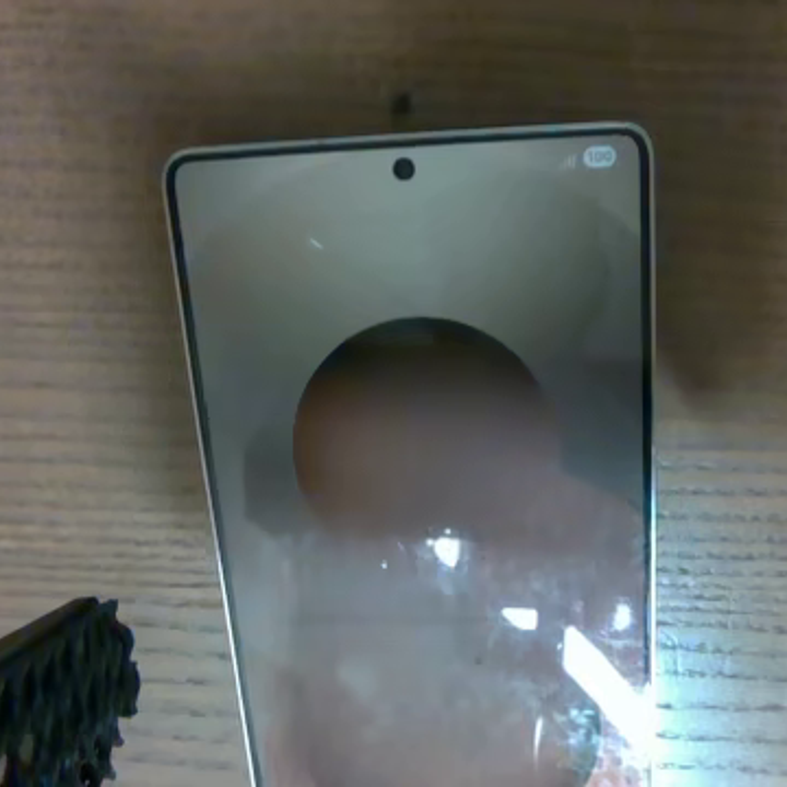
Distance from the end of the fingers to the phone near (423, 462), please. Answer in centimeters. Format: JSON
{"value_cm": 3.7}
